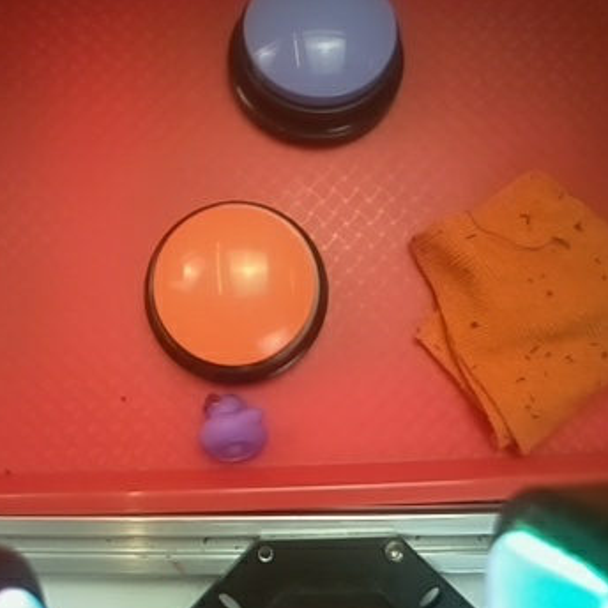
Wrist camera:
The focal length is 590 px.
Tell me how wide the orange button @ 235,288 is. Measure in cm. 8.0
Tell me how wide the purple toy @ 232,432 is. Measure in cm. 2.9
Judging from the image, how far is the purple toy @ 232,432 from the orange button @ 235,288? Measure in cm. 6.4
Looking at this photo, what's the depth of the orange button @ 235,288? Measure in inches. 10.1
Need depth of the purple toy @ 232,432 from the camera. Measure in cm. 26.4
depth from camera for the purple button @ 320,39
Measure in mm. 261
